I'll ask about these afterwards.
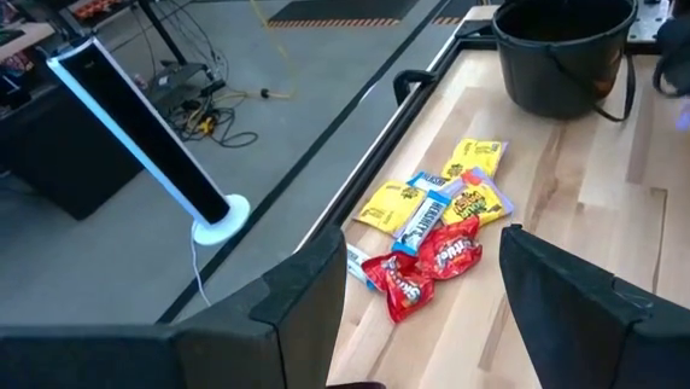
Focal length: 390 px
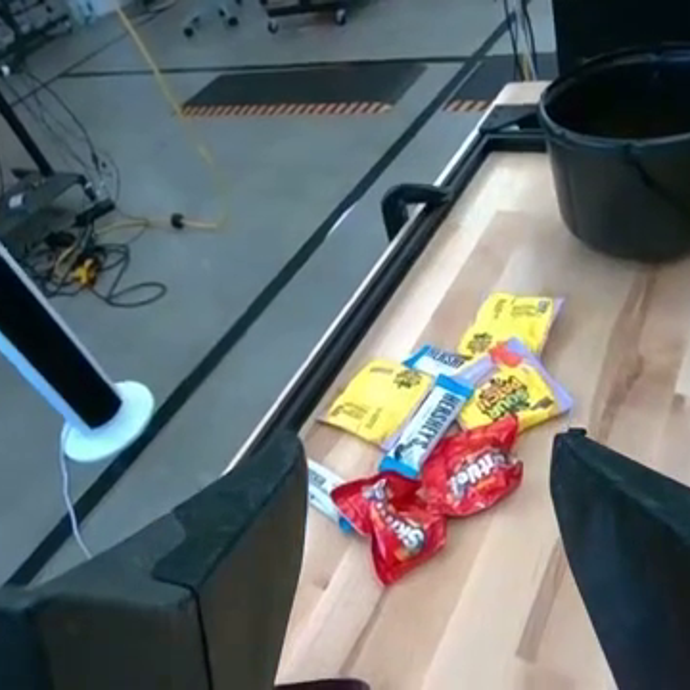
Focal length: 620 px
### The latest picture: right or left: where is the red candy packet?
Right

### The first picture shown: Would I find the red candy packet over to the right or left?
Right

